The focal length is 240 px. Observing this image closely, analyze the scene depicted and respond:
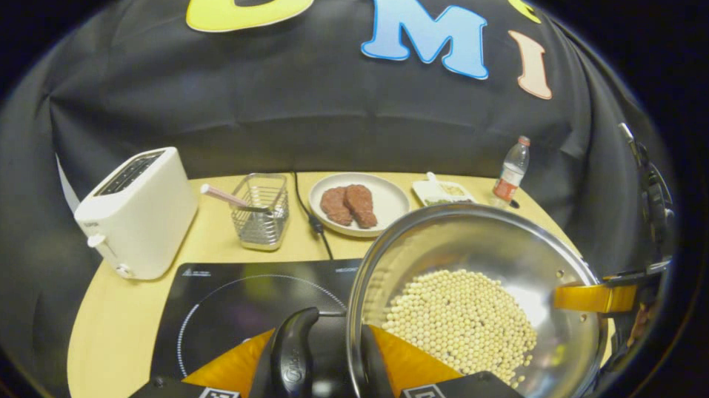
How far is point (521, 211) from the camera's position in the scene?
583mm

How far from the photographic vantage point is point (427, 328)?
183 mm

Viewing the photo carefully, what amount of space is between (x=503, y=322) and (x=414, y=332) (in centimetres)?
11.4

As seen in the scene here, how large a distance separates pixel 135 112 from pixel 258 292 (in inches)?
23.34

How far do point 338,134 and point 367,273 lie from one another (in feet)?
1.586

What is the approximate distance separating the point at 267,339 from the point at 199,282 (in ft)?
0.675

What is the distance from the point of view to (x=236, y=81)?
0.426m

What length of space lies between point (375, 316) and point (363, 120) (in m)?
0.509

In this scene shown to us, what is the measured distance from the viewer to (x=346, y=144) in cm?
59.3

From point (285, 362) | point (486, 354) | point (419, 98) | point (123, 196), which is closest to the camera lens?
point (285, 362)

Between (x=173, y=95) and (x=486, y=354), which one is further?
(x=173, y=95)

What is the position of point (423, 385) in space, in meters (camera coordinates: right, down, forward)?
(0.033, 0.083, 0.065)

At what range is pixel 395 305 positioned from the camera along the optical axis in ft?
0.658

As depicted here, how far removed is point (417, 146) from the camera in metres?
0.632

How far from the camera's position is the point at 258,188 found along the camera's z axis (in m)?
0.412

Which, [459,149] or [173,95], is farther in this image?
[459,149]

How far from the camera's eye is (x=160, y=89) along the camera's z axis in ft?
1.198

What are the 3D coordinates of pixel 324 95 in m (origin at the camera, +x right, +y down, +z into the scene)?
(-0.059, -0.278, 0.503)

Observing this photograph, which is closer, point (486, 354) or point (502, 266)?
point (486, 354)

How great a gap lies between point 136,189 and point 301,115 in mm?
399

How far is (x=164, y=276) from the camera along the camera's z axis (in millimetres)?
283

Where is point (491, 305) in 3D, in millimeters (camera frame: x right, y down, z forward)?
(160, 126, 208)

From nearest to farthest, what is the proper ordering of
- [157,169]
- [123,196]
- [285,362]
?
[285,362]
[123,196]
[157,169]
